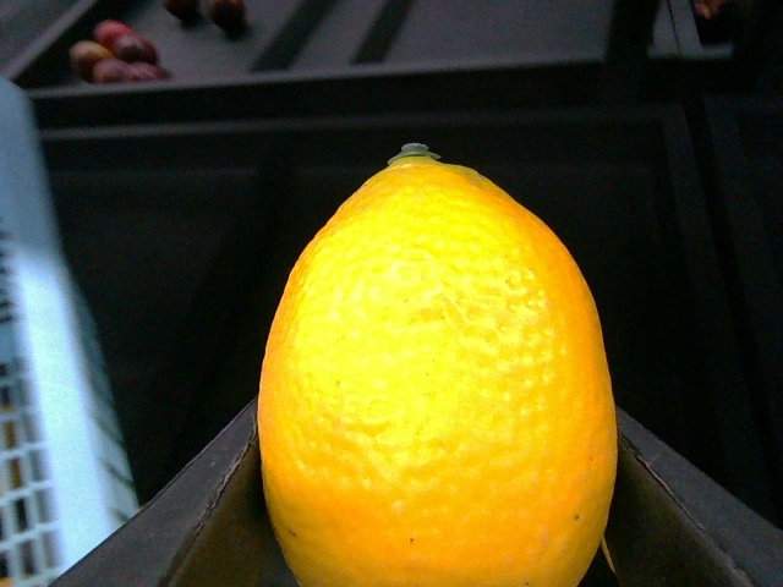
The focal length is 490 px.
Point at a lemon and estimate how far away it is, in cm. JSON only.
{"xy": [437, 391], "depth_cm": 6.2}
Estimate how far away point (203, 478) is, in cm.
7.2
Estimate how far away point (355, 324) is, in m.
0.066
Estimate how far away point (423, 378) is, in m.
0.063
